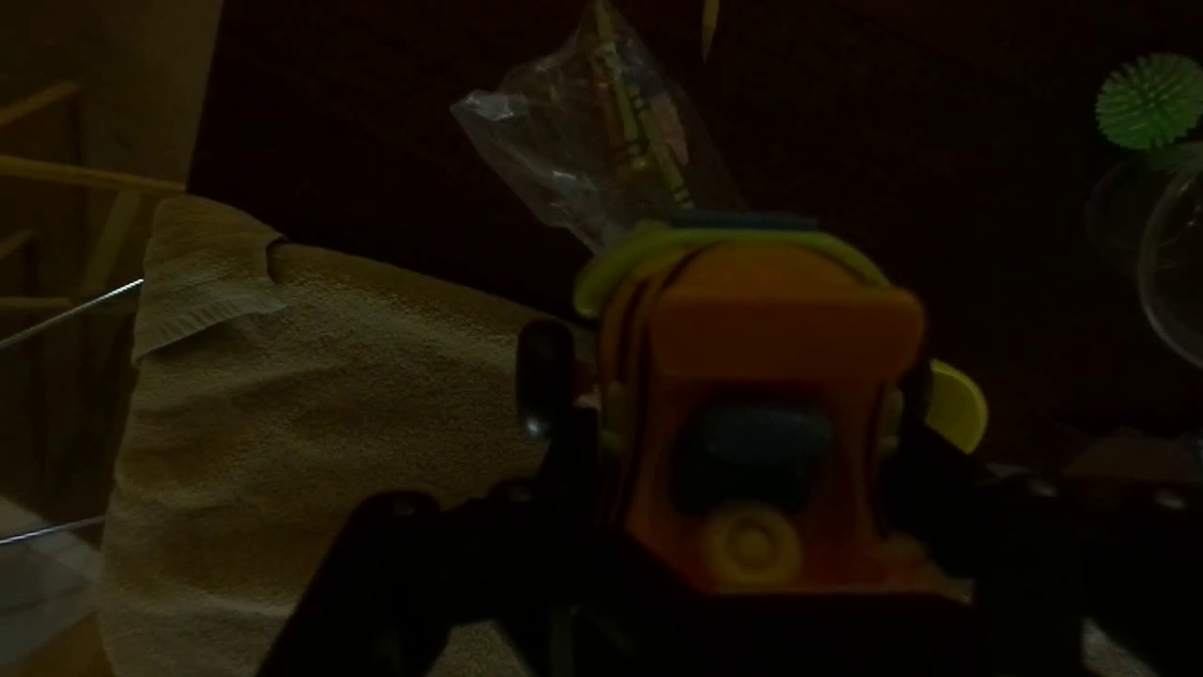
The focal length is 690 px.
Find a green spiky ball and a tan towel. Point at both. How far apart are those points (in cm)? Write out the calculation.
Green spiky ball: pixel (1149, 100), depth ~ 29.3 cm
Tan towel: pixel (302, 423), depth ~ 48.2 cm
Difference in the image plane ~ 47.1 cm
Depth difference = 48.2 - 29.3 = 18.9 cm
Straight-line distance = sqrt(difference in the image plane**2 + depth difference**2) = sqrt(47.1**2 + 18.9**2) = 50.8 cm
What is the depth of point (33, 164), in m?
1.116
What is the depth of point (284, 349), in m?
0.460
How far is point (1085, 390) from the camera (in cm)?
35.6
